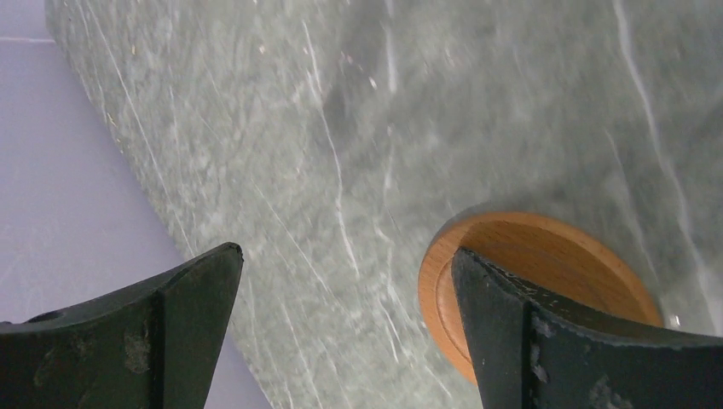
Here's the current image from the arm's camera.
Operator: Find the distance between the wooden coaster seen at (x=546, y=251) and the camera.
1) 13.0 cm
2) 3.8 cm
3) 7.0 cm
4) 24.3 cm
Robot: 1
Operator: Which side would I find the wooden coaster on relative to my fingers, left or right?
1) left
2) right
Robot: 2
